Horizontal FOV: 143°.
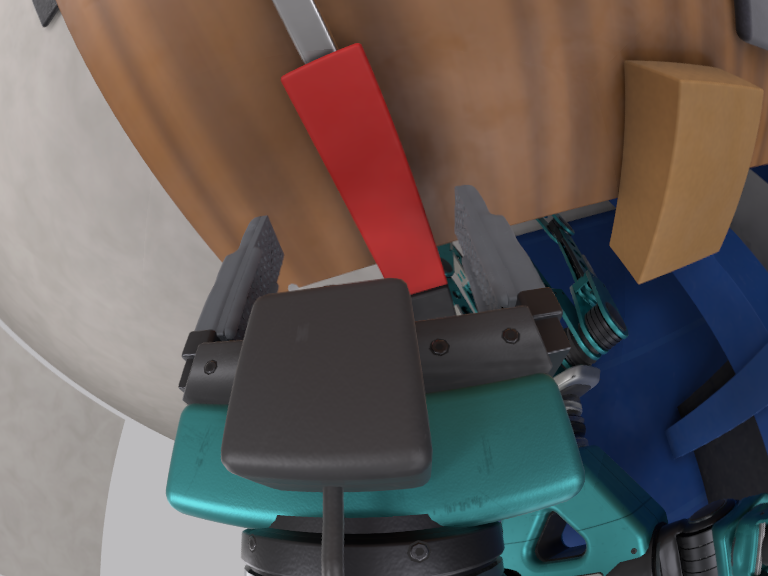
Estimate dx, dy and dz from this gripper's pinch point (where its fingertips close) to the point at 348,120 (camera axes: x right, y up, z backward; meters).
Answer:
(-0.004, 0.037, 0.037)

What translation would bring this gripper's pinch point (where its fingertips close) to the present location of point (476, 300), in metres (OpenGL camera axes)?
(0.049, -0.039, 0.032)

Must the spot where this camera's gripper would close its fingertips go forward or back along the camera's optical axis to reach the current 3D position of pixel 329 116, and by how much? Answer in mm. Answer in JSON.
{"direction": "back", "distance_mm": 39}

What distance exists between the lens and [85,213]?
99.1 cm

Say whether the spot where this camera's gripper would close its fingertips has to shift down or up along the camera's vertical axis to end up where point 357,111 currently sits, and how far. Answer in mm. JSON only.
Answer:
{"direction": "up", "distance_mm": 40}

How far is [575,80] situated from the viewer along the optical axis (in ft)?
0.42

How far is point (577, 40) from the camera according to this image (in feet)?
0.35

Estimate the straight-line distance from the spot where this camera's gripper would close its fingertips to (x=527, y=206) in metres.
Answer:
0.12

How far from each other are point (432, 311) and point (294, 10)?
18.9 centimetres

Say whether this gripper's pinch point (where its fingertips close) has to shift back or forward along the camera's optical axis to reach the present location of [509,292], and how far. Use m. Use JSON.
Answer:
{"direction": "back", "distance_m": 0.063}

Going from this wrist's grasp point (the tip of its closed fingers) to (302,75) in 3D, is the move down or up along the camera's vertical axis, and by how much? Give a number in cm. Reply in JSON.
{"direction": "up", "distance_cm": 5.1}

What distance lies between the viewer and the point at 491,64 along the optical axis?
126 mm

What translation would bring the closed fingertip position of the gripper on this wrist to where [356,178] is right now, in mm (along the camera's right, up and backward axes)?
(-2, 17, 17)

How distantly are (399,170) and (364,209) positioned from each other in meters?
0.03

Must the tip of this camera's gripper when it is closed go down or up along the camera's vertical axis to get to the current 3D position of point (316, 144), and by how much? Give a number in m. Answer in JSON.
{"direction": "up", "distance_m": 0.029}

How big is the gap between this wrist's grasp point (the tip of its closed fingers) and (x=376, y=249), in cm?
2.1

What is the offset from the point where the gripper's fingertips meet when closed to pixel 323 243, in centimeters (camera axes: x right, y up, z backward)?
(-3.1, -0.4, -5.4)

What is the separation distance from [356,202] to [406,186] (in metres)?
0.03

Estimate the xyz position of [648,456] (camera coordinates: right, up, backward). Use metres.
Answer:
(0.762, -0.485, -0.553)

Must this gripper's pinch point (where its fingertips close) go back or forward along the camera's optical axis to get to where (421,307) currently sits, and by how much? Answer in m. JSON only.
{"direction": "forward", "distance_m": 0.047}
